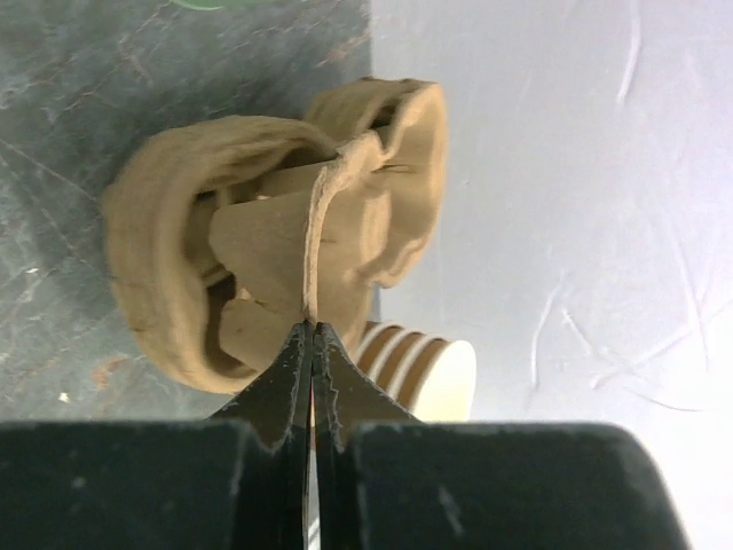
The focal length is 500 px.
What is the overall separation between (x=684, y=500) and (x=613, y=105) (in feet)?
1.118

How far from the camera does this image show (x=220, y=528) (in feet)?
0.097

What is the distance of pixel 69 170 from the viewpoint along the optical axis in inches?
7.43

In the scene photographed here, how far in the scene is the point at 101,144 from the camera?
19.8 centimetres

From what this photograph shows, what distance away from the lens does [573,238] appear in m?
0.394

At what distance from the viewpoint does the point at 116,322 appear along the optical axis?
0.223 metres

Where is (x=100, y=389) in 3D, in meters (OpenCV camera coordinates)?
(-0.126, 0.054, 0.223)

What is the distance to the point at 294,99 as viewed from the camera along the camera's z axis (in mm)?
299

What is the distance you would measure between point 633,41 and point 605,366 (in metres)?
0.247

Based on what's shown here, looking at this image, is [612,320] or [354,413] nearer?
[354,413]

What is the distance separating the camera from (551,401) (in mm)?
472

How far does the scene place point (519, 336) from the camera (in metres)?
0.458

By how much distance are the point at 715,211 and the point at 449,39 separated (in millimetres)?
213

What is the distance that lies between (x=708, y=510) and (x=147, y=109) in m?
0.523

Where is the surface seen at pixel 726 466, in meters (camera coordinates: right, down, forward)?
(0.282, 0.151, 0.416)

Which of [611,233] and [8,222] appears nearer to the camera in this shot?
[8,222]

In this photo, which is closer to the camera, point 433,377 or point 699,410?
point 433,377

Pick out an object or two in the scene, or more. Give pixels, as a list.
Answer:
- brown pulp cup carrier (179,264)
